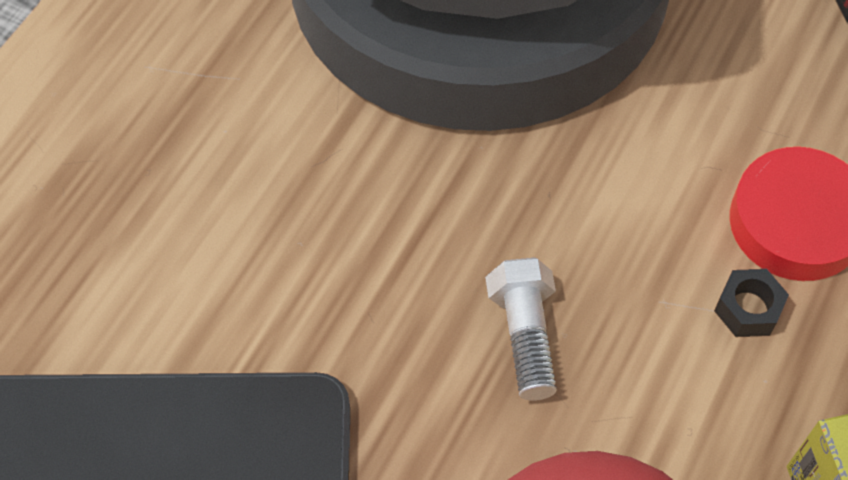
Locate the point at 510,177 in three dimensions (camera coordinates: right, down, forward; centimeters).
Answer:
(3.0, -2.1, 45.3)

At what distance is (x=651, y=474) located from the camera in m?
0.343

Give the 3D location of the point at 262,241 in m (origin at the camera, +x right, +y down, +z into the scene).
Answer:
(-0.054, 0.001, 0.441)

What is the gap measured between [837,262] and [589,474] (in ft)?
0.447

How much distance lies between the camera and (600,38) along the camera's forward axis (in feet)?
1.436

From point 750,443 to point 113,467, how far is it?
0.636 feet

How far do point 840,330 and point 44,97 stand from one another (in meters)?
0.284

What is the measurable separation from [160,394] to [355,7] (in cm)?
14.4

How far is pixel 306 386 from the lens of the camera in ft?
1.335

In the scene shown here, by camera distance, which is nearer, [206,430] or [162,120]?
[206,430]

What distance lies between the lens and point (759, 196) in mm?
434

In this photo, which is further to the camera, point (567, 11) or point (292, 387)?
point (567, 11)

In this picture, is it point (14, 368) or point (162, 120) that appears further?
point (162, 120)

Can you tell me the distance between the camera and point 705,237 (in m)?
0.441

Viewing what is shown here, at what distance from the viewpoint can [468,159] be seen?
1.497ft

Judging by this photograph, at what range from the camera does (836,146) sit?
45.8cm

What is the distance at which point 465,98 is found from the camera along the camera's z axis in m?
0.441
